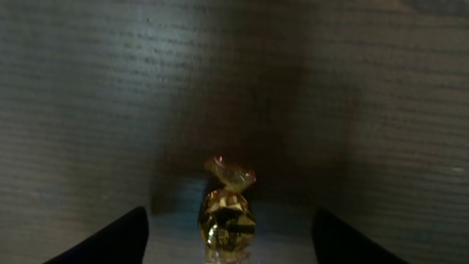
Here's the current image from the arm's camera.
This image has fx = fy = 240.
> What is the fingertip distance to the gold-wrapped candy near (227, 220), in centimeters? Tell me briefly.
The distance from the fingertips to the gold-wrapped candy near (227, 220) is 1.1 cm.
